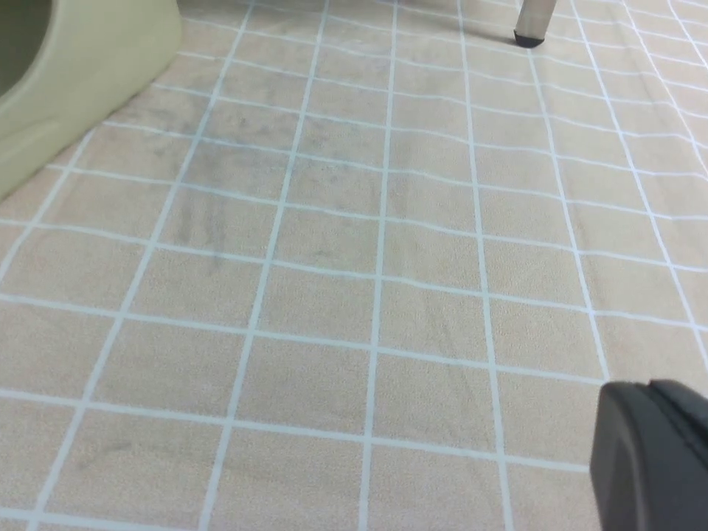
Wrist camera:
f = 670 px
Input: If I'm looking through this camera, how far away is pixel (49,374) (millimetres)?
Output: Somewhere near 240 mm.
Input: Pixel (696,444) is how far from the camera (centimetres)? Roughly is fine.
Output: Roughly 9 cm from the viewpoint.
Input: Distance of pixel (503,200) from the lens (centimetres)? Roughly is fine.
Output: Depth: 35 cm.
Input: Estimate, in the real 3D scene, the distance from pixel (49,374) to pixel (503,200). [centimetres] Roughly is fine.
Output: They're about 23 cm apart.
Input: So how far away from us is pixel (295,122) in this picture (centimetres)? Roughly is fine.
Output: It's 37 cm away.
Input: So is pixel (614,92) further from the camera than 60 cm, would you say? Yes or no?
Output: no
